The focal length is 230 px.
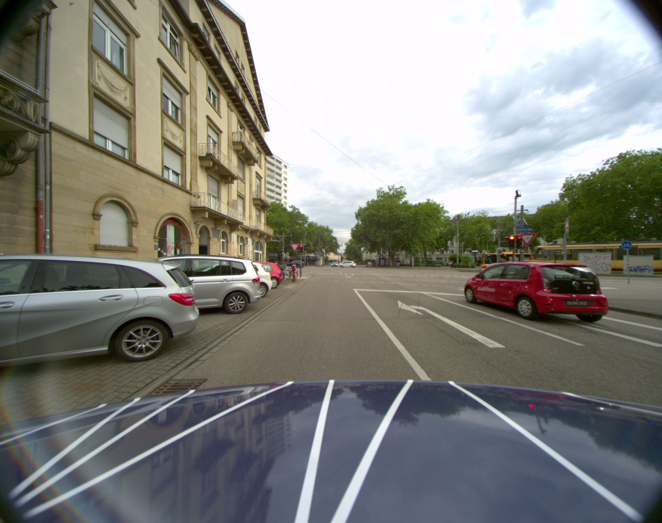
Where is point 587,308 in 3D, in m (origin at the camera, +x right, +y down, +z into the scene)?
(5.68, 0.99, 5.18)

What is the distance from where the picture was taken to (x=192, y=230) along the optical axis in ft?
47.5

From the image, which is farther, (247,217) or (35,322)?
(247,217)

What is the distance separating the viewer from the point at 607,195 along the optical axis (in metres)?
44.1

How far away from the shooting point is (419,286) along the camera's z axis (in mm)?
14495

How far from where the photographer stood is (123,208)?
9.78 m

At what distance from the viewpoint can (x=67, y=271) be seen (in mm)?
3175

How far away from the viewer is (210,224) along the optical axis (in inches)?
649

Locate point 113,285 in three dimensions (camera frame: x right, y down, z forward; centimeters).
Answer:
(-315, 31, 335)

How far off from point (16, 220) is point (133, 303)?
6.88m

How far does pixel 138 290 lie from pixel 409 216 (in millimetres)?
53658

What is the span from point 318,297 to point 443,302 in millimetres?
5250

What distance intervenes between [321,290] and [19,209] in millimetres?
11118

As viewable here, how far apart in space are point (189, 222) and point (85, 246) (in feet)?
20.6

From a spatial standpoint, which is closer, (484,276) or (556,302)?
(556,302)

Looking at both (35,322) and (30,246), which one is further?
(30,246)

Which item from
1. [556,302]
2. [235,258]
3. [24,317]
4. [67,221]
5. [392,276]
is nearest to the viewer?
[24,317]

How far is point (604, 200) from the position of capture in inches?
1763

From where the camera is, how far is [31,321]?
2.83m

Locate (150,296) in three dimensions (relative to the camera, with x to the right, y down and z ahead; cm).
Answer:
(-287, 51, 368)

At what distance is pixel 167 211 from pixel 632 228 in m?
74.4

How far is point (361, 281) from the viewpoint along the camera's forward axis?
17350mm

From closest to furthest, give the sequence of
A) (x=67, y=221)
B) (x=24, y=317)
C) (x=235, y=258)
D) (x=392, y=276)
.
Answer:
1. (x=24, y=317)
2. (x=67, y=221)
3. (x=235, y=258)
4. (x=392, y=276)
